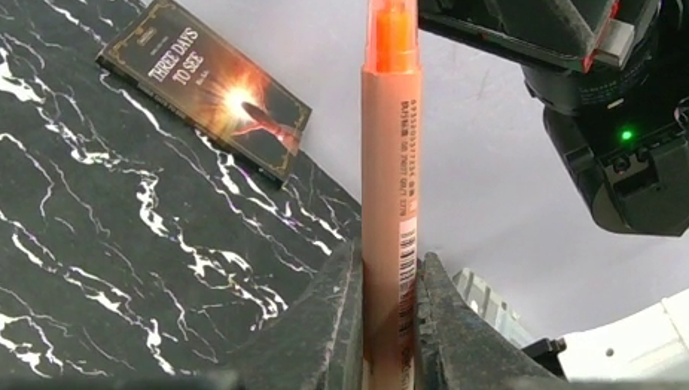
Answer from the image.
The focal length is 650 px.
Is the point at (500, 149) less than 50cm away from where the picture was taken? nope
Please compare the point at (462, 37) and the point at (563, 243) and say which is nearer to the camera. The closer one is the point at (462, 37).
Seen from the camera, which is farther off, the point at (423, 43) or the point at (11, 344)? The point at (423, 43) is further.
What's the depth of the point at (603, 14) in this frame? 14.2cm from the camera.
I'd like the distance from the camera to the point at (78, 174). That's 49.8cm.
dist the point at (78, 174) to the point at (563, 243)? Close to 51.9cm.
